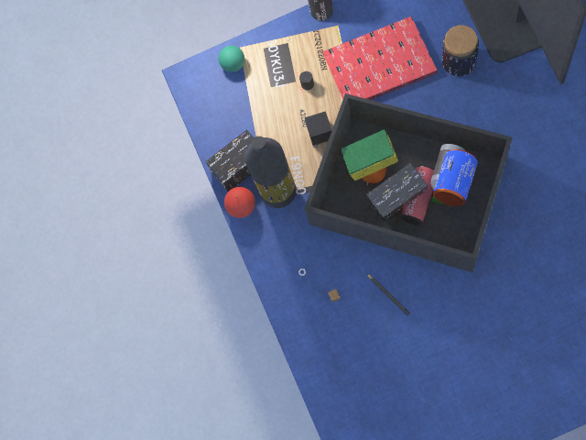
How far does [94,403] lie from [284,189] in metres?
1.045

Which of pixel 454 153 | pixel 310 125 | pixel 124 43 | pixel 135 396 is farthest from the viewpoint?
pixel 124 43

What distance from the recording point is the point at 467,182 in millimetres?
2134

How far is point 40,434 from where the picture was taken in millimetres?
2847

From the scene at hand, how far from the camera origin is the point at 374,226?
216.0 cm

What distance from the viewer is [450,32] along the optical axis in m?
2.286

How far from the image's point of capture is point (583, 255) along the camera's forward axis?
2.203 metres

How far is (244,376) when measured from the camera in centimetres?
282.5

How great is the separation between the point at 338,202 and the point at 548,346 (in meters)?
0.587

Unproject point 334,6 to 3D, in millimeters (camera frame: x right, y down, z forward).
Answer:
(107, -548, 2478)

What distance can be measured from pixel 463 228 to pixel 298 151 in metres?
0.444

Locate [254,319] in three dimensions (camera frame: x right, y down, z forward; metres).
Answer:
(-0.116, 0.297, 2.874)

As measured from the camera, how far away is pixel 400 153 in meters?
2.330

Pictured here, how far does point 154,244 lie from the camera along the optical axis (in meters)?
2.986

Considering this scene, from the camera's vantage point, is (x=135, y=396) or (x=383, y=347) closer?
(x=383, y=347)

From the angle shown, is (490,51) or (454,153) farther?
(490,51)

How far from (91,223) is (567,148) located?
1.500 m

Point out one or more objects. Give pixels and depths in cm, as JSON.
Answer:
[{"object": "block", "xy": [319, 127], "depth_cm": 232.1}, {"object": "cylinder", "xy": [307, 81], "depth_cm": 237.6}]
